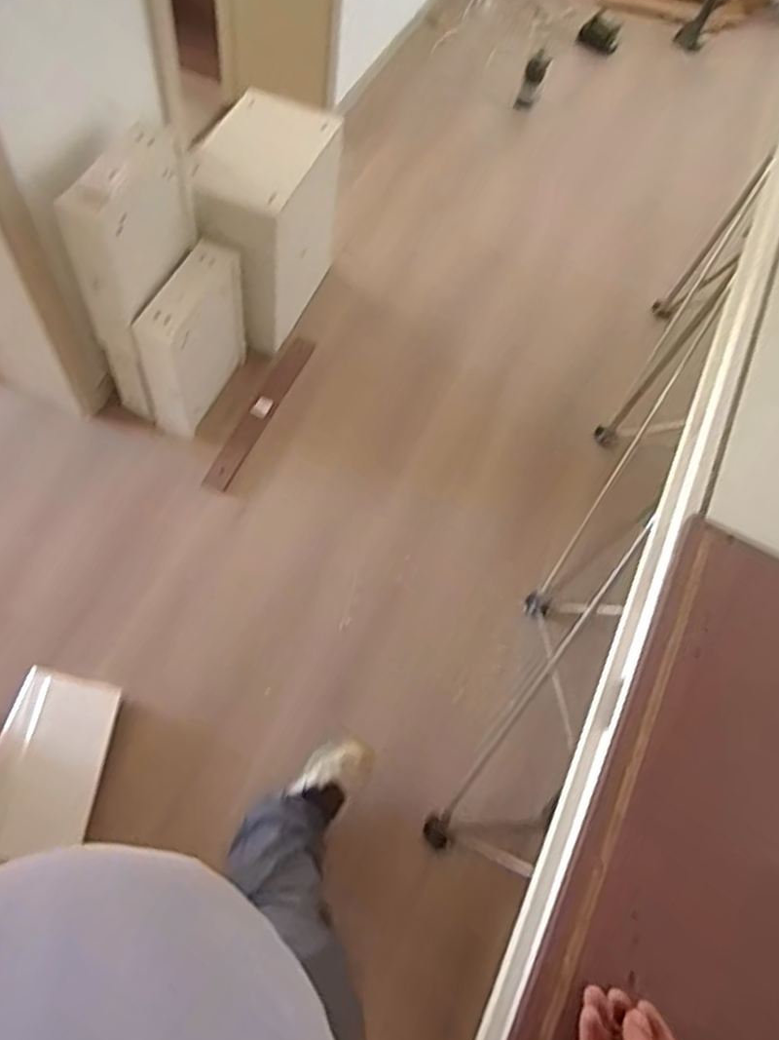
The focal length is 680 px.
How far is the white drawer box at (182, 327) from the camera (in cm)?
163.4
